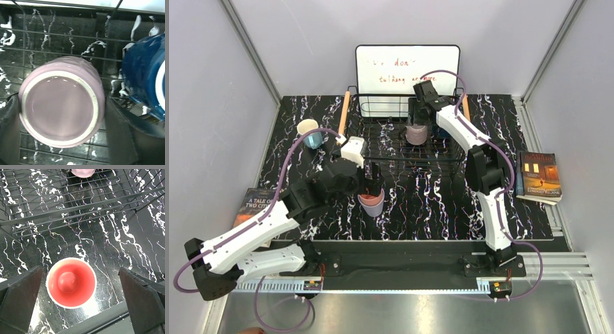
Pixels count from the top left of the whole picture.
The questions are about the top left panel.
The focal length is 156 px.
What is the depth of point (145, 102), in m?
0.144
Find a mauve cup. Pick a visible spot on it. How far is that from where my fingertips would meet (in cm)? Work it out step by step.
Where the fingertips would meet: at (66, 99), depth ~ 14.9 cm
Mauve cup: at (60, 111), depth ~ 12.3 cm
Forward = object depth - fingertip depth = 12.3 - 14.9 = -2.6 cm
Right of the fingertips ~ -0.4 cm
Down from the fingertips ~ 0.6 cm
Total distance = sqrt(forward**2 + right**2 + down**2) = sqrt((-2.6)**2 + (-0.4)**2 + 0.6**2) = 2.7 cm
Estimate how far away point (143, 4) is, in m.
0.156
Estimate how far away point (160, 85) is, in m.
0.124
